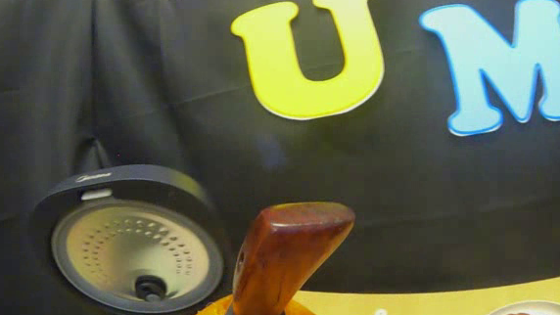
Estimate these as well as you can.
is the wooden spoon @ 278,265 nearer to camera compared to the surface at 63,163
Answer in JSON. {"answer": true}
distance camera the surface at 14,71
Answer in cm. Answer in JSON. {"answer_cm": 62.9}
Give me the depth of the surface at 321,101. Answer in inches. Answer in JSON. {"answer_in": 25.2}
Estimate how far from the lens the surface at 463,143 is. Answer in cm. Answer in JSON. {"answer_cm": 56.6}
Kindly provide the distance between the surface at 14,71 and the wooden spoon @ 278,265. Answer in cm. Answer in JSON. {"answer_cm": 100.3}
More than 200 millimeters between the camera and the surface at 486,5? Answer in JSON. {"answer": true}
